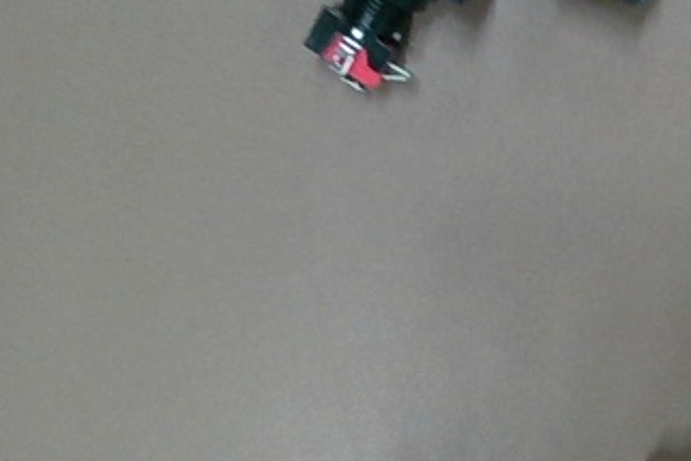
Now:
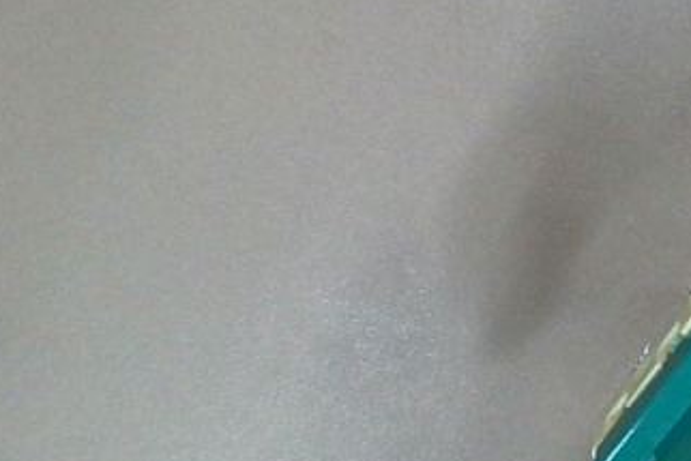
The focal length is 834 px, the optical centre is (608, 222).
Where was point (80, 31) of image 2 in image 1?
[235, 448]
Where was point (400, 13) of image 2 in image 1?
[422, 379]
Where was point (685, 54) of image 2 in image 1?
[590, 349]
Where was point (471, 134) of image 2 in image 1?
[484, 430]
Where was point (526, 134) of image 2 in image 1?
[516, 419]
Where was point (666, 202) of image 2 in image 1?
[607, 429]
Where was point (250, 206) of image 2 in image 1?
out of view
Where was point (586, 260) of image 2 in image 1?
out of view
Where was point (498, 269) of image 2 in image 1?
out of view
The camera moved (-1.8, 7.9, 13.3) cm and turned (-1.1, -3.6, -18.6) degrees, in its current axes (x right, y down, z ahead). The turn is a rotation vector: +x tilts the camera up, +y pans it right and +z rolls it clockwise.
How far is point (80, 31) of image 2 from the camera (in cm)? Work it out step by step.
Match in image 1: (235, 448)
Lens distortion: small
Corrected for the turn = (235, 448) rotated by (1.1, 3.6, 18.6) degrees = (249, 307)
Disparity in y = 307 − 31 = 276 px
Pixels from centre = 307 − 222 = 85 px
Depth = (focal length × move down − pixels from centre × move ahead) ÷ disparity = (834 × 7.9 − 85 × 13.3) ÷ 276 = (6588.6 − 1130.5) ÷ 276 = 5458.1 ÷ 276 = 19.8 cm
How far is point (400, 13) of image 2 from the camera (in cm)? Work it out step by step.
Match in image 1: (422, 379)
Lens distortion: small
Corrected for the turn = (422, 379) rotated by (1.1, 3.6, 18.6) degrees = (439, 303)
Disparity in y = 303 − 13 = 290 px
Pixels from centre = 303 − 222 = 81 px
Depth = (focal length × move down − pixels from centre × move ahead) ÷ disparity = (834 × 7.9 − 81 × 13.3) ÷ 290 = (6588.6 − 1077.3) ÷ 290 = 5511.3 ÷ 290 = 19.0 cm
